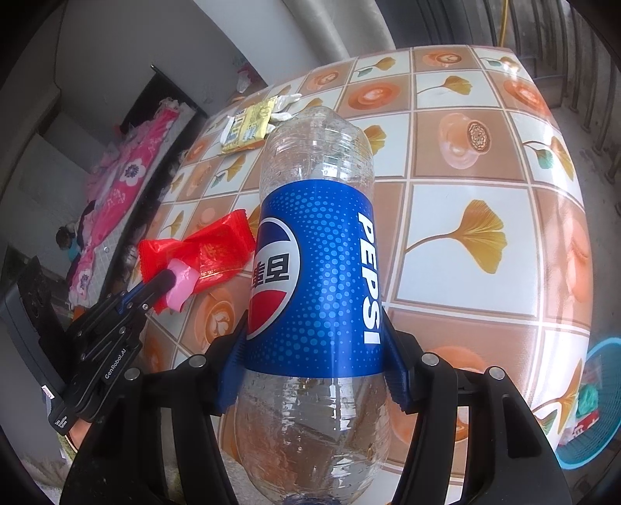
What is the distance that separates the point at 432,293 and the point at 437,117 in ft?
0.561

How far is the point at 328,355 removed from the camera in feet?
0.259

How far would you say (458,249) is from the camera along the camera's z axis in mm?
138

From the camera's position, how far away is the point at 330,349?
80 millimetres

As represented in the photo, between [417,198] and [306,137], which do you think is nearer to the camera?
[306,137]

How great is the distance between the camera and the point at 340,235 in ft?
0.317

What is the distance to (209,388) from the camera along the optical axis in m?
0.066

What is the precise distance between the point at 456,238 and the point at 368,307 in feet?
0.314

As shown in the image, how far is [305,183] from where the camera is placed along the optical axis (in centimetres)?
10.5

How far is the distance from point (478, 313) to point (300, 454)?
12.6 centimetres

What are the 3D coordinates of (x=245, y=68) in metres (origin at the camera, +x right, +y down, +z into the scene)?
(-0.391, -1.103, 1.032)

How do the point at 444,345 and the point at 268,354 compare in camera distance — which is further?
the point at 444,345

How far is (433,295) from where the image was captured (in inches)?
5.44

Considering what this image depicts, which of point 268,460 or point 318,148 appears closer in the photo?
point 268,460

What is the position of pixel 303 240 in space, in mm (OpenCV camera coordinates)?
(-3, -7, 95)

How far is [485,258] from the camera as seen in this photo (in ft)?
0.415

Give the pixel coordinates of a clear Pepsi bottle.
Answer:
(316, 272)

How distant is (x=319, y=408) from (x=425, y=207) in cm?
15.0
